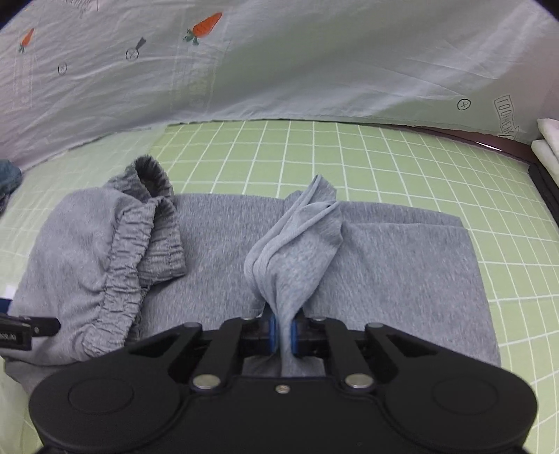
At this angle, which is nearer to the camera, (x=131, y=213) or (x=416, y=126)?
(x=131, y=213)

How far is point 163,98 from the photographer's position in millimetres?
377

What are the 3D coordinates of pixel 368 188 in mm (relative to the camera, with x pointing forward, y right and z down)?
(288, 97, -64)

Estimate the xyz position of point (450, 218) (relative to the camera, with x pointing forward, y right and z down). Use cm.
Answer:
(24.2, 18.0, -2.6)

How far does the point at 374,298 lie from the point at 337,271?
1.42 inches

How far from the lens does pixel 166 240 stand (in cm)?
20.0

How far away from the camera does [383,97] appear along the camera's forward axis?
1.161 feet

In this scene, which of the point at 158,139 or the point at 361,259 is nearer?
the point at 361,259

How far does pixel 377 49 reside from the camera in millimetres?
299

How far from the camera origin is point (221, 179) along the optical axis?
0.298 meters

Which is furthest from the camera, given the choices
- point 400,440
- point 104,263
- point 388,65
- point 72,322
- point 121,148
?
point 121,148

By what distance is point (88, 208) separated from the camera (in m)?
0.222

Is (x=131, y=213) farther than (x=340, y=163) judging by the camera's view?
No

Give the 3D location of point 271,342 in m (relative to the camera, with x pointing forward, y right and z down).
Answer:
(0.095, -0.005, 0.039)

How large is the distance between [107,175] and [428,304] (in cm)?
43.9

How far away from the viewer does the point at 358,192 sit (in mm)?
282

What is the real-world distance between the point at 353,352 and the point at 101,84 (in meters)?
0.563

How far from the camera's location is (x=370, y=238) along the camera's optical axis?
223mm

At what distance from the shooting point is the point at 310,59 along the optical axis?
1.080 feet

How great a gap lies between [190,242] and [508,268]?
340 mm

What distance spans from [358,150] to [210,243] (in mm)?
241

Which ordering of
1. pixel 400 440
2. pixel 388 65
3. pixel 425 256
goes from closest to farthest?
pixel 400 440, pixel 425 256, pixel 388 65

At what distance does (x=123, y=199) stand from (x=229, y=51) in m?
0.283
